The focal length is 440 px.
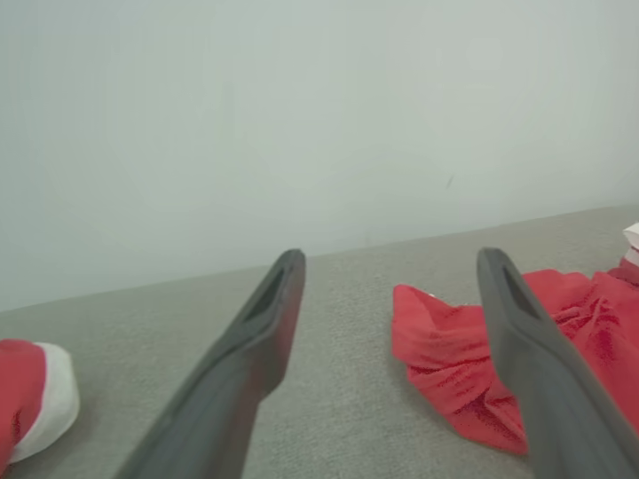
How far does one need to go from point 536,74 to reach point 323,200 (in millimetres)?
327

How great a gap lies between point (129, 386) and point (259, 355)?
24.1 centimetres

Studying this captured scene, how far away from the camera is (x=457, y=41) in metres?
0.507

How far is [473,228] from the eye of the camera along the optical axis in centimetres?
60.9

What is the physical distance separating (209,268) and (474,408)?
0.439 meters

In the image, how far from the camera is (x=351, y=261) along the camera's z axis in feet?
1.339

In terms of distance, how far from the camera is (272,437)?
9.18 inches

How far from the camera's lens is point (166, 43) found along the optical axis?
19.05 inches

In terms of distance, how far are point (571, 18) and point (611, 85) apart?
0.384 feet

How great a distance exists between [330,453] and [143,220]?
0.422 meters

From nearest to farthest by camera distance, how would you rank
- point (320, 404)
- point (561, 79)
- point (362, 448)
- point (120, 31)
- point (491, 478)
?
point (491, 478), point (362, 448), point (320, 404), point (120, 31), point (561, 79)

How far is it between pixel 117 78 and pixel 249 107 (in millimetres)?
138

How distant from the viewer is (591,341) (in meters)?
0.232

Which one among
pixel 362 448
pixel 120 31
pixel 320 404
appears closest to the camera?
pixel 362 448

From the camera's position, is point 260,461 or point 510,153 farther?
point 510,153

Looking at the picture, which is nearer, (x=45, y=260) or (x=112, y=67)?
(x=112, y=67)

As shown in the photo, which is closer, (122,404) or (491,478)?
(491,478)

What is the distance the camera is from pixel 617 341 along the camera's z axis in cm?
22.3

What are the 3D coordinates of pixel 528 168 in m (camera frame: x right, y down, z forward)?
(0.300, -0.102, 0.581)

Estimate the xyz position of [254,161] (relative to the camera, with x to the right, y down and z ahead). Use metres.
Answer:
(-0.076, -0.094, 0.541)

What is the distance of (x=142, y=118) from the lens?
0.511 m

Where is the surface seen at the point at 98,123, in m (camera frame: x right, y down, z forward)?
(-0.237, -0.126, 0.508)

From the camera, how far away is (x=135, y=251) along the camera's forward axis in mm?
569
